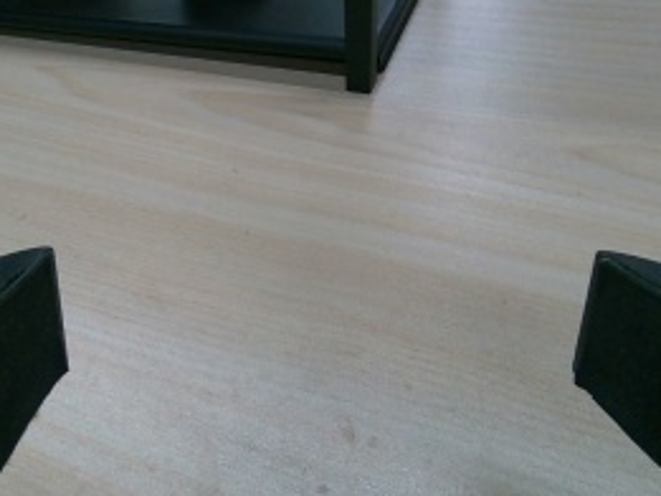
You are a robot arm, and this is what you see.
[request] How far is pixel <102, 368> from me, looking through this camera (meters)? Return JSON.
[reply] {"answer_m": 0.139}
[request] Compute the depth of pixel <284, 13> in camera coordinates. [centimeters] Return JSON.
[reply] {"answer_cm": 24.6}
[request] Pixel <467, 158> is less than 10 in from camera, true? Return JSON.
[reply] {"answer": true}
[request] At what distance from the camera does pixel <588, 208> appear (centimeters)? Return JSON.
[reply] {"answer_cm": 17.4}
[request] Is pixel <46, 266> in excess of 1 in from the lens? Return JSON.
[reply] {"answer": true}
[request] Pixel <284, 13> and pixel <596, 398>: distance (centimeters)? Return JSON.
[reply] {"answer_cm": 20.9}
